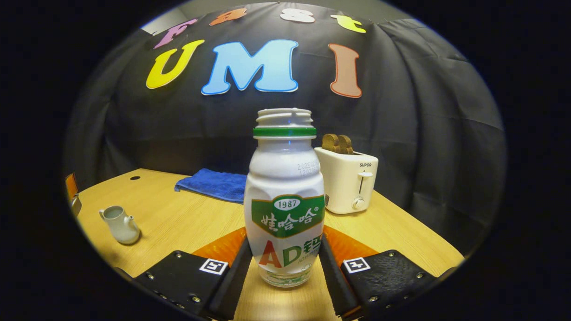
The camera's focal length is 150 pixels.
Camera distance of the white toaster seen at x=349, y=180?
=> Roughly 301 millimetres.
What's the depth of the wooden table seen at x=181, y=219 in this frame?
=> Roughly 253 millimetres.
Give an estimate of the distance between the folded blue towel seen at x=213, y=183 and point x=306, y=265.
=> Roughly 422 millimetres.
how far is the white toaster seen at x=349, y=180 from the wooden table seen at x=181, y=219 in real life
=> Roughly 395 millimetres.
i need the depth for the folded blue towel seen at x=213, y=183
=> Roughly 433 millimetres.
